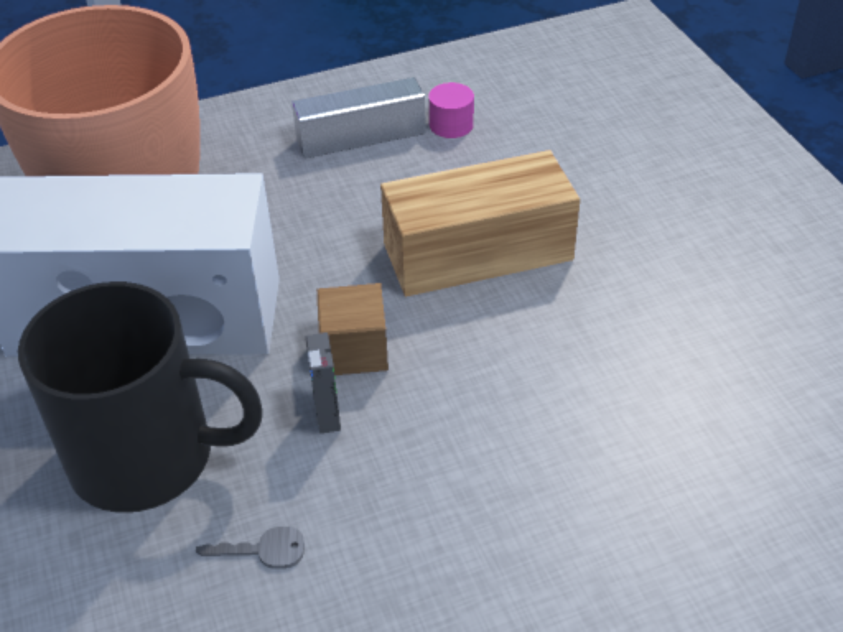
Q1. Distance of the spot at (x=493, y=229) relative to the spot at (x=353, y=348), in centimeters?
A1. 11.6

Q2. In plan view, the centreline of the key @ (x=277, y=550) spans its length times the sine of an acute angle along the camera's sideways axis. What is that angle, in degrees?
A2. 90

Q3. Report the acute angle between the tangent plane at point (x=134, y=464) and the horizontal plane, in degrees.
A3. 90

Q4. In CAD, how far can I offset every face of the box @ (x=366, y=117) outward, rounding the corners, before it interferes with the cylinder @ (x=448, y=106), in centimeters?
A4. 0.5

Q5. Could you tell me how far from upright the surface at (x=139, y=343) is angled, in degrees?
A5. 0

